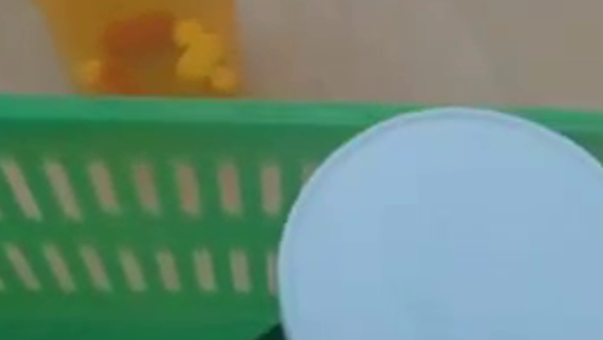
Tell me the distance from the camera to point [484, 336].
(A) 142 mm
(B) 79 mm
B
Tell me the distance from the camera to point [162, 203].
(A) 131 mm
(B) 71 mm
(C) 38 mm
A
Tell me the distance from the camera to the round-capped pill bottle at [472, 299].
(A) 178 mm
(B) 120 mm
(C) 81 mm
C
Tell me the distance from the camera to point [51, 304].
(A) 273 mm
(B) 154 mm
B
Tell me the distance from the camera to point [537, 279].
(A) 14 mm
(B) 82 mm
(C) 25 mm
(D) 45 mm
B
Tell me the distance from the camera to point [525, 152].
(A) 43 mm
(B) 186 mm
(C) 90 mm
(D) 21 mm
C
